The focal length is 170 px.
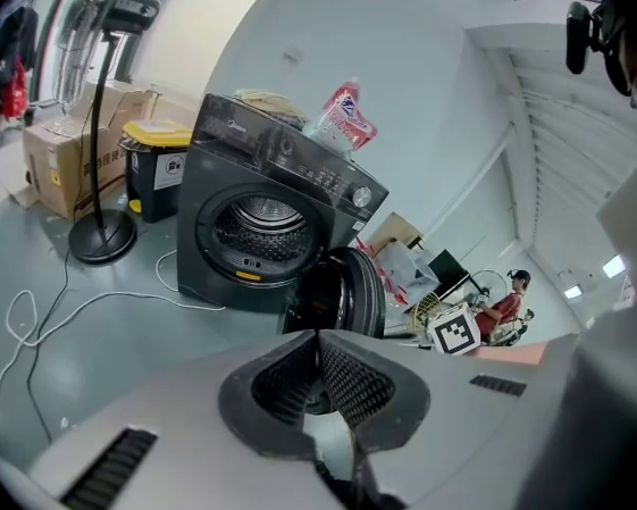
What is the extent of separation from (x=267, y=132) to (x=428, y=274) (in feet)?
5.770

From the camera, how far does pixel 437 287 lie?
2154 millimetres

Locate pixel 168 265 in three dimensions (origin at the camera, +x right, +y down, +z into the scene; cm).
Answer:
(-79.3, 6.2, 73.3)

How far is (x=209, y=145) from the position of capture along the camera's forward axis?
0.329m

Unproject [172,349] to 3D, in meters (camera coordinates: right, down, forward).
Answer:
(-0.608, 0.404, 0.534)

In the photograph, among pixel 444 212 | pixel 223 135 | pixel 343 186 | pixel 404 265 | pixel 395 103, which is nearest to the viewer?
pixel 223 135

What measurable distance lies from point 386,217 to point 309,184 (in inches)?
51.00

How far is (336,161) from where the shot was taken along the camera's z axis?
416mm

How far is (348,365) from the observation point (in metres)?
0.081

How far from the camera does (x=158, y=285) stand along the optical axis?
2.104ft

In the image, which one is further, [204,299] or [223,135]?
[204,299]

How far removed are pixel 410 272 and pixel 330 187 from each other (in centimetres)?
128.5

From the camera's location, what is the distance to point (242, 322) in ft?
2.630

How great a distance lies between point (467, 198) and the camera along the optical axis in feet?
5.521

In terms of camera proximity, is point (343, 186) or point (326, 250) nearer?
point (343, 186)

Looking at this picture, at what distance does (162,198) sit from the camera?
76.8 cm

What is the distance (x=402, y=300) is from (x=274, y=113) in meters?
1.383

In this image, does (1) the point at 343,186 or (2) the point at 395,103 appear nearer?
(1) the point at 343,186

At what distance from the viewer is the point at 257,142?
34.8cm

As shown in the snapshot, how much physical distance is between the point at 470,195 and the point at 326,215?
2274mm

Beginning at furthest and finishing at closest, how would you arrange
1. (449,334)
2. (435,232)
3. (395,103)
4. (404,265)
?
(435,232) → (404,265) → (395,103) → (449,334)

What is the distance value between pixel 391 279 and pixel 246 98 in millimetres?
1568

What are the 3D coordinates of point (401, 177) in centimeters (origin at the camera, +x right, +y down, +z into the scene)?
(69.5, -63.9, 127.4)
